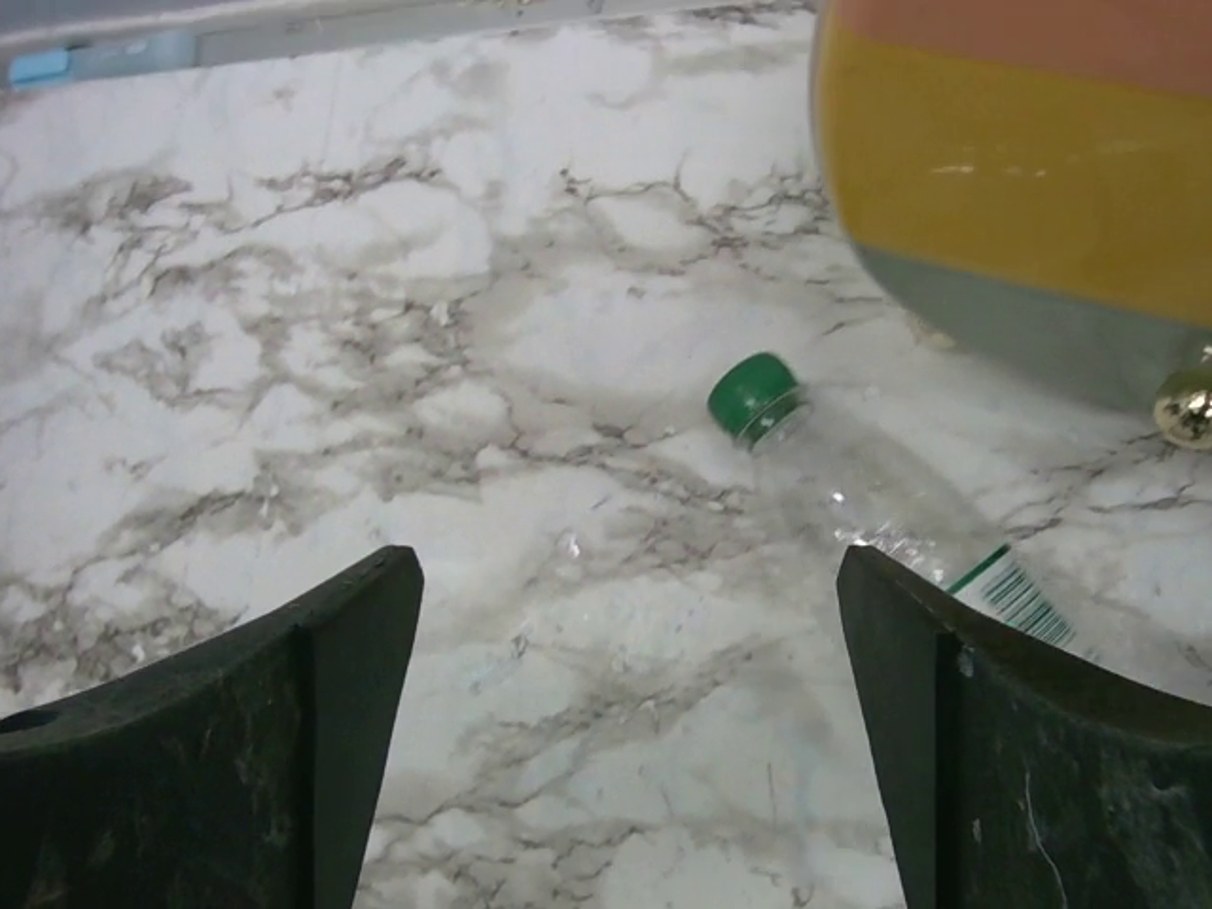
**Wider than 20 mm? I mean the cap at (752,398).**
yes

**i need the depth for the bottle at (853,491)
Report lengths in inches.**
12.1 in

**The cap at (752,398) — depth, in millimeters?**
299 mm

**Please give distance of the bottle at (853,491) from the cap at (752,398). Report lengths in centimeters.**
5.2 cm

